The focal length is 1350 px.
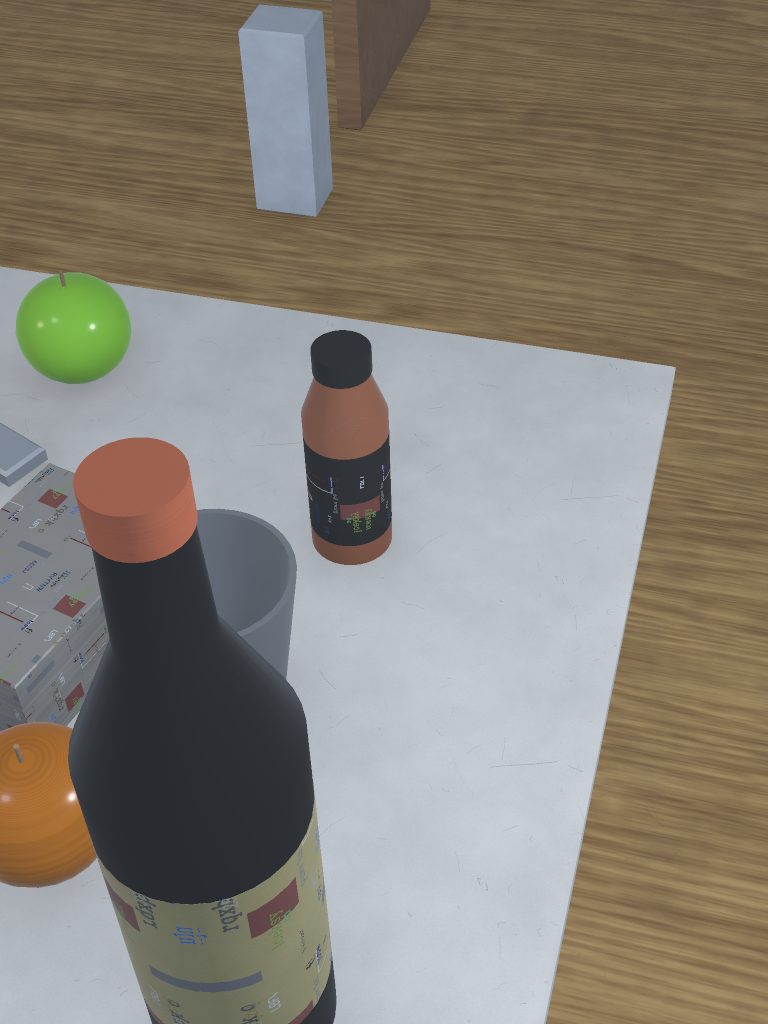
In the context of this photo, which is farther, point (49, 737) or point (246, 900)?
point (49, 737)

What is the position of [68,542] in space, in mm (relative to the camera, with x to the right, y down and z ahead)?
(-158, 15, 677)

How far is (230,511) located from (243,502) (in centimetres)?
13.6

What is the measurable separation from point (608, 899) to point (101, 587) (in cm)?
116.6

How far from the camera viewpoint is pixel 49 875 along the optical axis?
57.1cm

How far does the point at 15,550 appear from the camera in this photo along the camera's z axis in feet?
2.212

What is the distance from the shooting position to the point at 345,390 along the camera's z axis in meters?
0.661

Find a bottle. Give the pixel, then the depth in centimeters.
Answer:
(347, 451), 67.7 centimeters

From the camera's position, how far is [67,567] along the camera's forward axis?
2.182ft

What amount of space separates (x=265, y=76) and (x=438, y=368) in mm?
1495

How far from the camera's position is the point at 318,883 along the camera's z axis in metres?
0.478

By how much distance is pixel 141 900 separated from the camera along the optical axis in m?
0.434

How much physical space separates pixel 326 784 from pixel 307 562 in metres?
0.144

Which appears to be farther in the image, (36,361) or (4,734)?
(36,361)

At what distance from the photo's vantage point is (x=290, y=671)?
0.685 m

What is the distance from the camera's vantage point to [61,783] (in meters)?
0.567

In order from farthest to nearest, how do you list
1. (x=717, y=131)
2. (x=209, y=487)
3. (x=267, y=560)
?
1. (x=717, y=131)
2. (x=209, y=487)
3. (x=267, y=560)

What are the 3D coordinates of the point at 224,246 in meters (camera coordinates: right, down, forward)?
(-0.273, -0.454, 2.310)
